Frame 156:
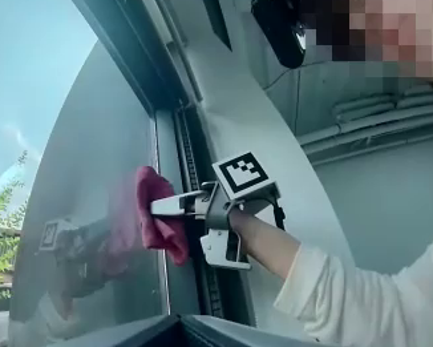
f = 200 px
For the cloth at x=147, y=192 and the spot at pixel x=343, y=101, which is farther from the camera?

The spot at pixel x=343, y=101

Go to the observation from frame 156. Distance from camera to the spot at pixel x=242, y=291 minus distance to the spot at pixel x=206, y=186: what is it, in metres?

0.05 m

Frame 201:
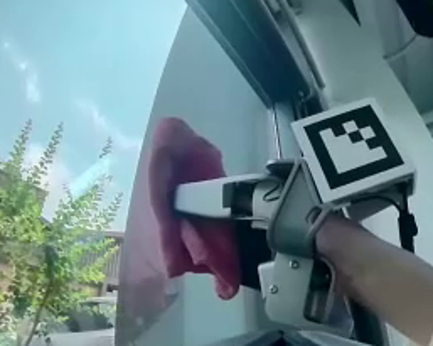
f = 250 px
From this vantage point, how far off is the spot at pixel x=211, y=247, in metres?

0.20 m

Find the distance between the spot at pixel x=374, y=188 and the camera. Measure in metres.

0.13 m

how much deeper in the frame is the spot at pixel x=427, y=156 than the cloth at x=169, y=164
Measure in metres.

0.19 m

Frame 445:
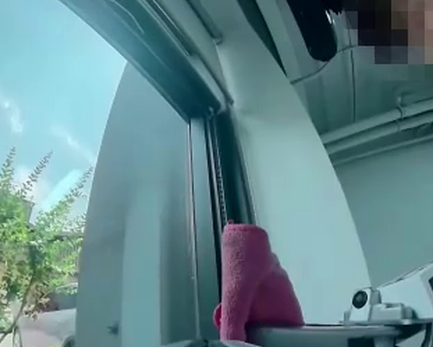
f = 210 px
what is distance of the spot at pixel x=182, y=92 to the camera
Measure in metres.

0.66 m

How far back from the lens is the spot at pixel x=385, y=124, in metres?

1.67 m

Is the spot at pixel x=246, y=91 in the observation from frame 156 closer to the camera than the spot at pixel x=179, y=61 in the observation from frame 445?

No

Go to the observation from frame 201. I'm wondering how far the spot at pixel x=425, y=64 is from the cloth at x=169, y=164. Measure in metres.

2.20 m

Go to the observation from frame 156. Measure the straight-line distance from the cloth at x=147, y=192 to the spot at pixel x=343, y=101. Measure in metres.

2.50 m

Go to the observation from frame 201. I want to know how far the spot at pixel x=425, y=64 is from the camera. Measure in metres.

1.49 m

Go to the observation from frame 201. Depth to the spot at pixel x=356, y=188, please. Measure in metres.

0.13 m

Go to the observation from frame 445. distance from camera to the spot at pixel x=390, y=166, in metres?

1.82 m

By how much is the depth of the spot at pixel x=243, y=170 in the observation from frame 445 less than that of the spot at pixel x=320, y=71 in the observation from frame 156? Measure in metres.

1.20 m

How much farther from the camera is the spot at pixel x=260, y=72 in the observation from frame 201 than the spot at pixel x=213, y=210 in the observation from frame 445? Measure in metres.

0.13 m

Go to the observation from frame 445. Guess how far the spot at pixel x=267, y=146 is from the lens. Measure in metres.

0.62 m

